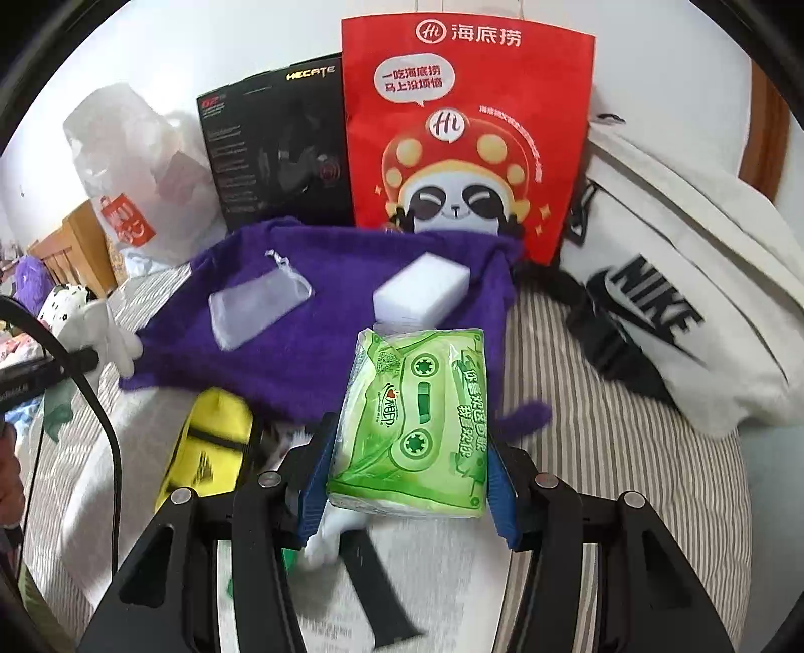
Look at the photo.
Looking through the camera, the white sponge block is about 25.3 cm away.
The real-world width of the green tissue pack is close to 5.2 cm.
Of the purple towel at (294, 368) and the green tissue pack, the shallower in depth is the green tissue pack.
The actual distance between the green tissue pack at (408, 452) and the purple towel at (294, 368) is close to 17.4 cm.
